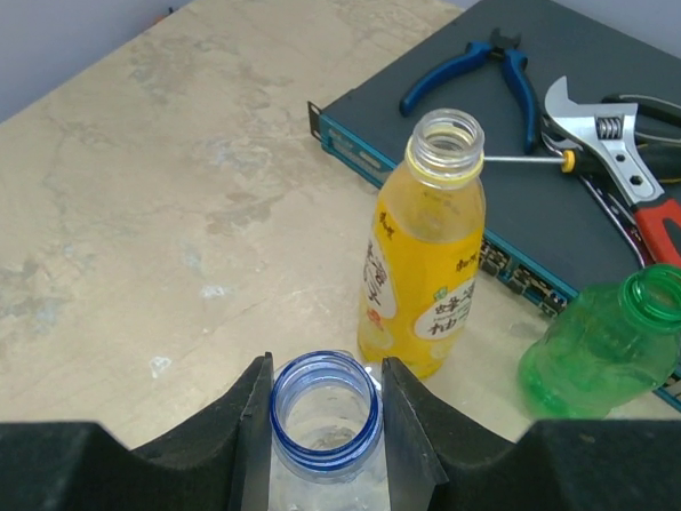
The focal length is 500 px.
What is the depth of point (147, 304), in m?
0.399
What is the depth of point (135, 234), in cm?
43.5
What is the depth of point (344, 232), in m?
0.428
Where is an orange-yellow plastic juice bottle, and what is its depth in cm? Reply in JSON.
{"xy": [421, 265], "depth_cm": 23.2}
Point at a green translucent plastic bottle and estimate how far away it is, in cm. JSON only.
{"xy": [602, 359], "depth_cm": 25.2}
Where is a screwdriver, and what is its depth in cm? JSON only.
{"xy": [673, 160], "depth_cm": 36.9}
